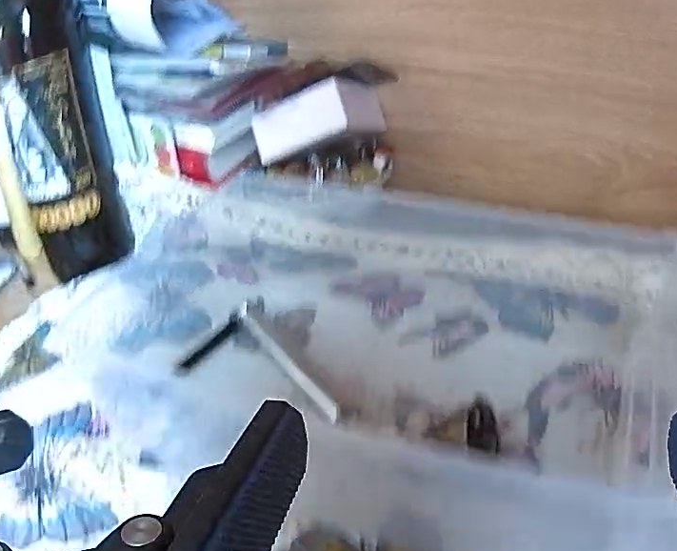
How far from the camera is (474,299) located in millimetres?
343

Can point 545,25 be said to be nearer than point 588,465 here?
No

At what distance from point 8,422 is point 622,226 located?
1.313 feet

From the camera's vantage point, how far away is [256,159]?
42.8 cm

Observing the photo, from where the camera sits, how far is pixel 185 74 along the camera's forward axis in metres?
0.374

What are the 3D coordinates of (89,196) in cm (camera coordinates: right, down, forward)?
(-17.7, -5.2, 38.5)

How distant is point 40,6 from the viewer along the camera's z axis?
0.321 meters

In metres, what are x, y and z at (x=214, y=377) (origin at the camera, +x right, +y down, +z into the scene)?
(-0.068, 0.054, 0.308)

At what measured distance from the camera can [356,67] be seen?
1.277 feet

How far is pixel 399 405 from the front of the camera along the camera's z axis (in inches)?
11.09

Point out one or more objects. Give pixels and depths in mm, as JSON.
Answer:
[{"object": "white box", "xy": [320, 115], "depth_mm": 382}, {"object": "wine bottle", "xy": [53, 111], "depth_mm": 345}, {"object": "silver metal rod", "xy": [291, 368], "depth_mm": 300}]

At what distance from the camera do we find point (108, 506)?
0.802ft

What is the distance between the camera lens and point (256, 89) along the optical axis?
400mm

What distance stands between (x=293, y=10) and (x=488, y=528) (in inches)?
15.25

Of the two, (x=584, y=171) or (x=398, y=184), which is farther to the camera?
(x=398, y=184)

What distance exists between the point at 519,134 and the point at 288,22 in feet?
0.664

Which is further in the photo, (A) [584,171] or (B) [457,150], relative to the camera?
(B) [457,150]

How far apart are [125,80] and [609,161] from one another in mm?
346
